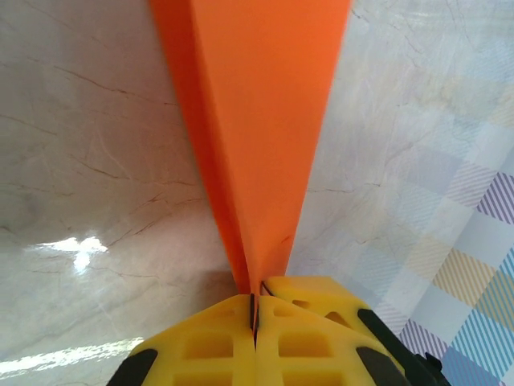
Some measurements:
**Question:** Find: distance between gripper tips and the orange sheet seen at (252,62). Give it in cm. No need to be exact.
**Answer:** 8cm

